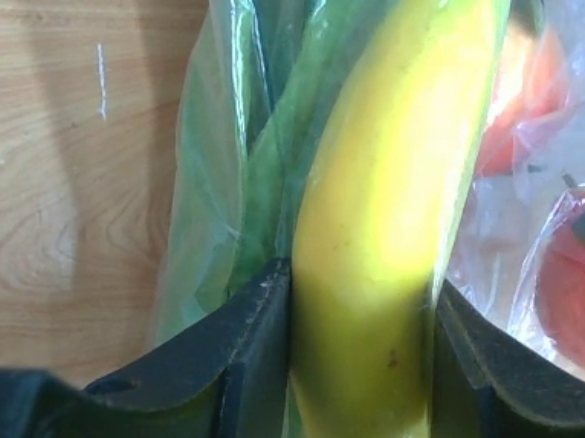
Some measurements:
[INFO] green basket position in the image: green basket not visible
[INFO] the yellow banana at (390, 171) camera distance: 5 inches
